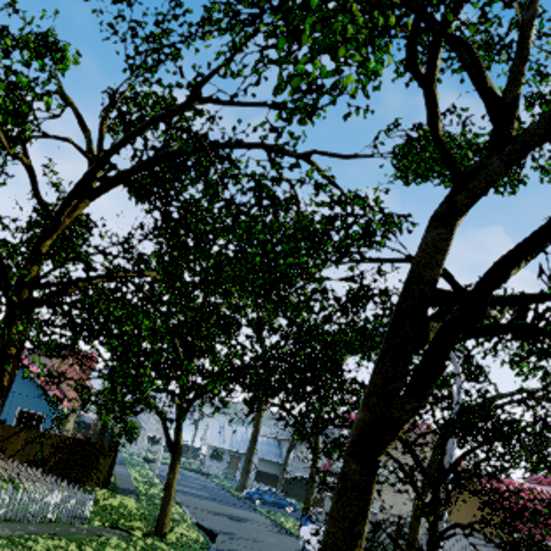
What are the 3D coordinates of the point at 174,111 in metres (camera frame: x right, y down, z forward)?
(-2.23, -3.43, 11.87)

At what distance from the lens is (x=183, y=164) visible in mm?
16681

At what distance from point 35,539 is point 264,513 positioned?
2771 centimetres

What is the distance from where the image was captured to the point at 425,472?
480 inches

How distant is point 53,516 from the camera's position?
1845 centimetres

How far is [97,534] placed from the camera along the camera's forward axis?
18.8 m

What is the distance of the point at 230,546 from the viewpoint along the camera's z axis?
80.4ft

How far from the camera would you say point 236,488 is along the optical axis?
173 feet

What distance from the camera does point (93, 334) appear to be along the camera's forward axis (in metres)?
11.2

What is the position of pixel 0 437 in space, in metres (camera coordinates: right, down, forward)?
(-12.96, 7.67, 24.10)

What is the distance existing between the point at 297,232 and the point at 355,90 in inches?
140

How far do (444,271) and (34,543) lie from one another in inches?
551

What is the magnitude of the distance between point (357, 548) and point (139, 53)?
37.6ft

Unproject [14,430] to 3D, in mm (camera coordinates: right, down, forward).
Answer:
(-12570, 7502, 24762)

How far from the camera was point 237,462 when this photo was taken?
251 ft

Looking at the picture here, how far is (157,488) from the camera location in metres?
37.8
